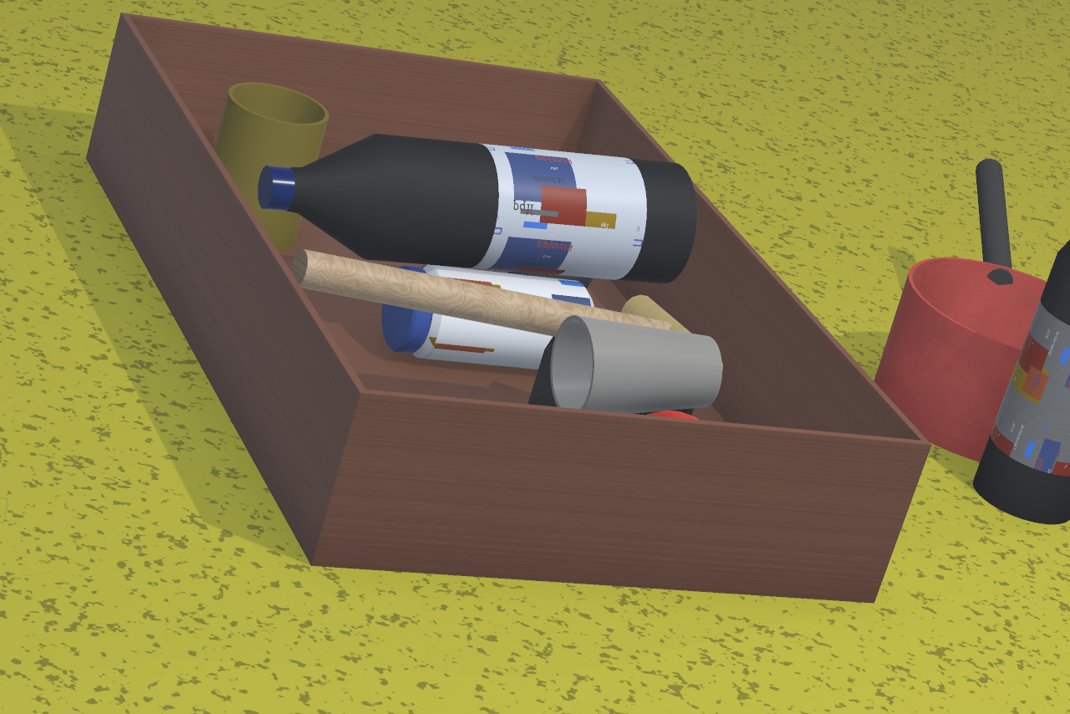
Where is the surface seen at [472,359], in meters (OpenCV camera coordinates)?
(-0.044, 0.001, 2.306)

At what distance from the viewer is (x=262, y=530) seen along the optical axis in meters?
2.017

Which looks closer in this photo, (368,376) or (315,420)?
(315,420)

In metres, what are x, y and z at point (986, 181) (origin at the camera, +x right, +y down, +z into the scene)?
(0.366, -0.142, 2.655)

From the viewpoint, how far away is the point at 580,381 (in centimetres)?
218.0

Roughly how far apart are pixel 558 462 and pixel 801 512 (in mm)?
181

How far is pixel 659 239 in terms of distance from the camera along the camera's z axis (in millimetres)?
2327

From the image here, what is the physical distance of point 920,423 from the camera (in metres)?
2.439

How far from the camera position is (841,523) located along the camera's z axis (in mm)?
2121

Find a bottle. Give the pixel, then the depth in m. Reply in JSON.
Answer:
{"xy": [495, 207], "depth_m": 2.271}

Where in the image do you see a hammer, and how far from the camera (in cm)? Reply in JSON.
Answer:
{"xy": [461, 296], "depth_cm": 217.5}

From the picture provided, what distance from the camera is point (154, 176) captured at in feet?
7.650

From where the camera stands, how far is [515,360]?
231.6 centimetres

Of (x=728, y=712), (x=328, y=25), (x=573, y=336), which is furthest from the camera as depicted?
(x=328, y=25)

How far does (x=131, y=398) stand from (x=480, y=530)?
26.6cm

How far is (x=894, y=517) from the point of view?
2.134 meters

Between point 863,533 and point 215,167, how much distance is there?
0.502 metres

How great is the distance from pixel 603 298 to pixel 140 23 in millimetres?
408

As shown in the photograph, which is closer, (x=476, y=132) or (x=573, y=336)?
(x=573, y=336)
